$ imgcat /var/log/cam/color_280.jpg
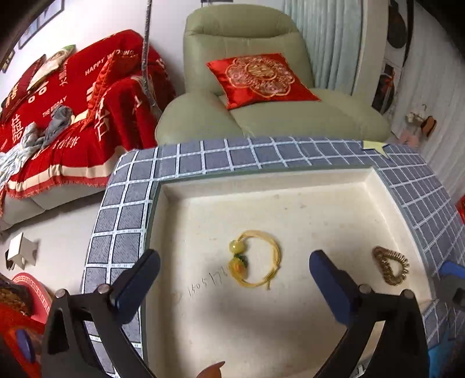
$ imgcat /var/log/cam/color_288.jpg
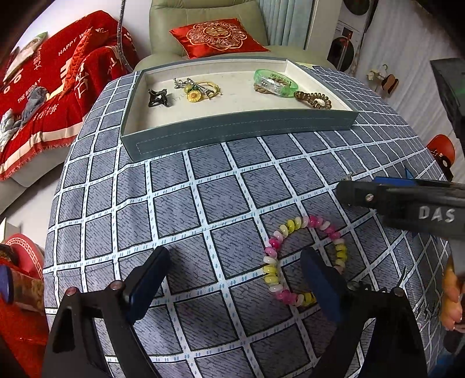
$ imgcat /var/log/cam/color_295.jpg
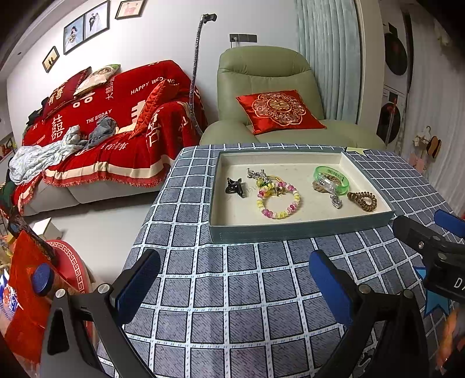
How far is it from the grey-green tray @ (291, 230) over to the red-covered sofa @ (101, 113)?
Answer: Approximately 1713 mm.
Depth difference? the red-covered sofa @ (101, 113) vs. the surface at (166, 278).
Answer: About 913 mm further away.
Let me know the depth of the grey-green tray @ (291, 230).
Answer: That's 211 mm.
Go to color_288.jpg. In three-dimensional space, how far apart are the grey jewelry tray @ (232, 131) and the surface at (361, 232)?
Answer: They're about 156 mm apart.
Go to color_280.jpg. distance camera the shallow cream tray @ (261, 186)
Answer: The depth is 207 mm.
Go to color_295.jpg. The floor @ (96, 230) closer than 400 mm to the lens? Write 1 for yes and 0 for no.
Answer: 0
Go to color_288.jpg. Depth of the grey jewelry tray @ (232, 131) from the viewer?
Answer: 165 mm.
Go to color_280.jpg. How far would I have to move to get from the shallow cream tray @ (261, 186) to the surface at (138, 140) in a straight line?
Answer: 616 mm or so.
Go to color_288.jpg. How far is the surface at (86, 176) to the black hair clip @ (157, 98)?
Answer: 138 mm or so.
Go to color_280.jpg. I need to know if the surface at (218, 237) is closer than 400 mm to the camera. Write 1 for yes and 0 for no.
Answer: 1
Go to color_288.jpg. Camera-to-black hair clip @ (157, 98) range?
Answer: The depth is 201 mm.
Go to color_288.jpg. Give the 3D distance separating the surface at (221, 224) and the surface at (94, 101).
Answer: Straight line: 857 mm.
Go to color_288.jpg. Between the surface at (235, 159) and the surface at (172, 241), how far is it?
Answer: Estimated: 91 mm.
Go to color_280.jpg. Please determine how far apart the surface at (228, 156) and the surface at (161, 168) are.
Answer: Straight line: 104 mm.
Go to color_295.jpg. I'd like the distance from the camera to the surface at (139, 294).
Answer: Roughly 73 mm from the viewpoint.
